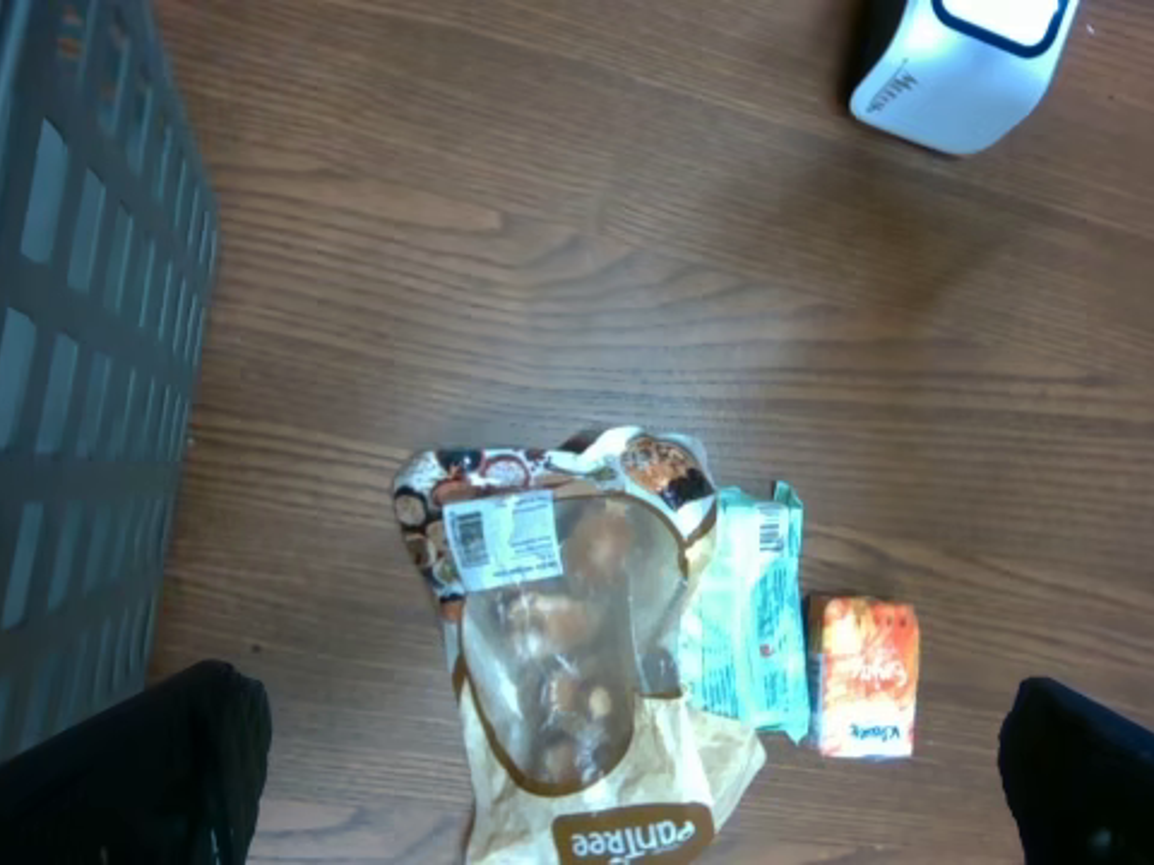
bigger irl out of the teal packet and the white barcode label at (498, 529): the teal packet
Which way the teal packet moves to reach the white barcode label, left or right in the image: left.
